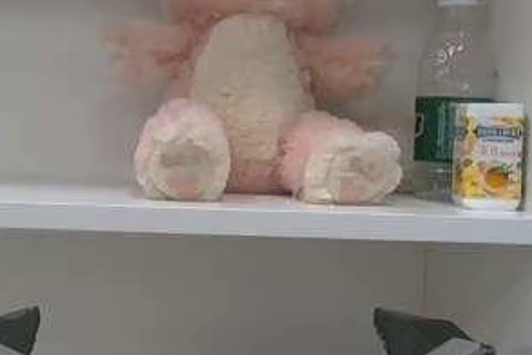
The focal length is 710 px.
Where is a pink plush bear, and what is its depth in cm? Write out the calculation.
Pixel: (245, 58)
Edge pixels: (127, 74), (363, 40)
Apparent span = sqrt((363 - 127)**2 + (74 - 40)**2) = 238 px
True span ~ 20.7 cm
Depth = focal length * true span / apparent span = 710 * 20.7 / 238 = 61.8 cm
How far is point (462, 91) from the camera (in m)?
0.574
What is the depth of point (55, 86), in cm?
71.4
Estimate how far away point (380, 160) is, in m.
0.516
